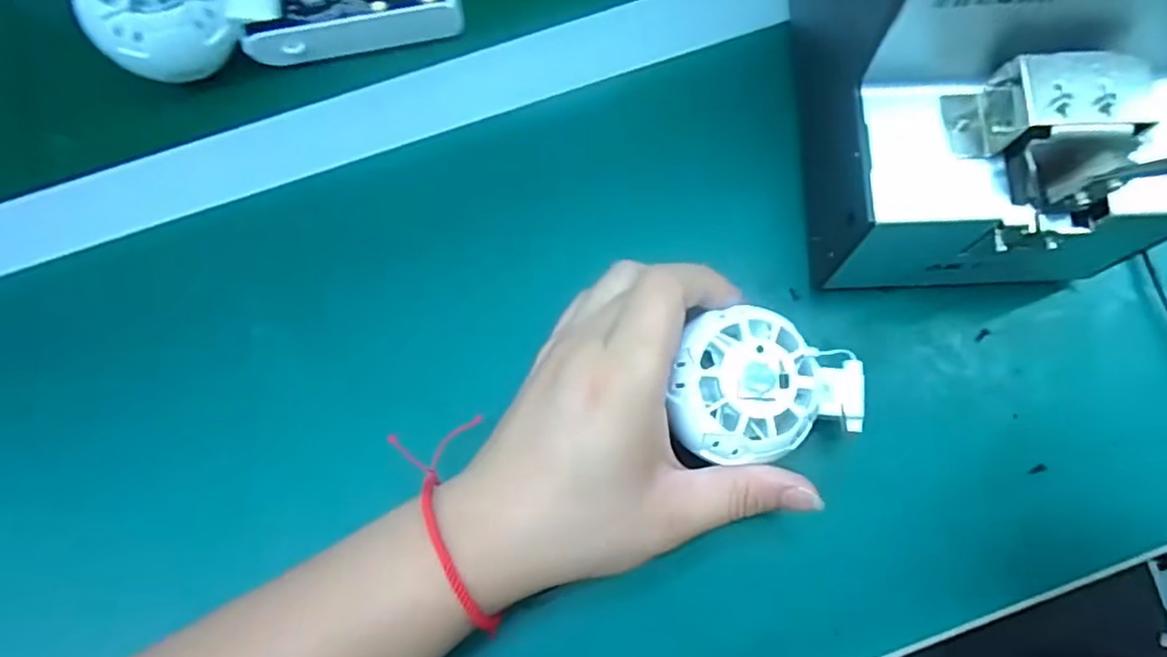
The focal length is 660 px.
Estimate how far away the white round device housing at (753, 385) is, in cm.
25.7
